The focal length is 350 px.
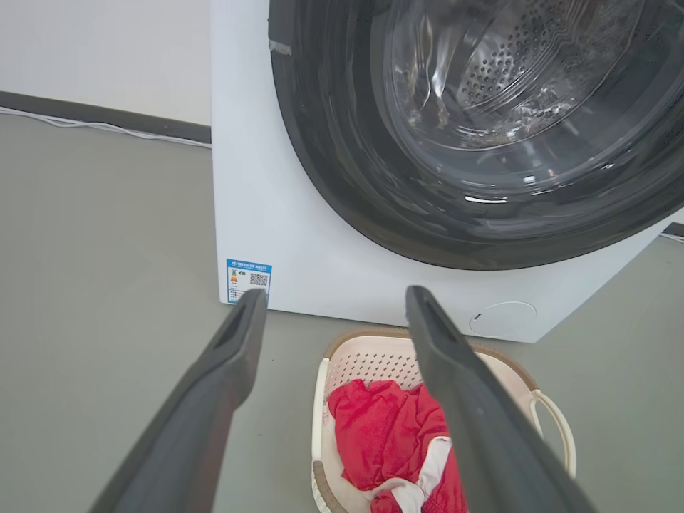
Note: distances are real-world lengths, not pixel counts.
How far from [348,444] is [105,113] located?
0.956m

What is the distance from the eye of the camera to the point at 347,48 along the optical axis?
293mm

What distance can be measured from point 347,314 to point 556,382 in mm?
404

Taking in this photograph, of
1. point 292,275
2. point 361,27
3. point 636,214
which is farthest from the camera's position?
point 292,275

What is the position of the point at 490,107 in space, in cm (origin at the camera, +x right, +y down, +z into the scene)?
(16.6, -16.8, 38.4)

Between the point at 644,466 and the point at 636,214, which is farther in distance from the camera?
the point at 644,466

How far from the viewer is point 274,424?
495 millimetres

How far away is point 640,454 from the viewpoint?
570mm

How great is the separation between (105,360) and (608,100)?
72.7 cm

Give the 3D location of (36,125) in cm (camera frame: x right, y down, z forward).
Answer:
(-76.2, -32.8, 83.0)

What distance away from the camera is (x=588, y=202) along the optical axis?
40.0cm

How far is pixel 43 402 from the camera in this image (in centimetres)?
45.3

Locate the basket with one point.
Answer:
[358, 360]

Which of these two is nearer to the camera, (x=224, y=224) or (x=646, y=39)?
(x=646, y=39)

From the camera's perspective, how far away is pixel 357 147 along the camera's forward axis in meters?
0.354

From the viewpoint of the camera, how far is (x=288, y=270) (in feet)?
1.739

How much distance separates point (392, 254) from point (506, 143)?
20.1 centimetres

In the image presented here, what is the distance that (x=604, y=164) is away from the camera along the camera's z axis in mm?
376
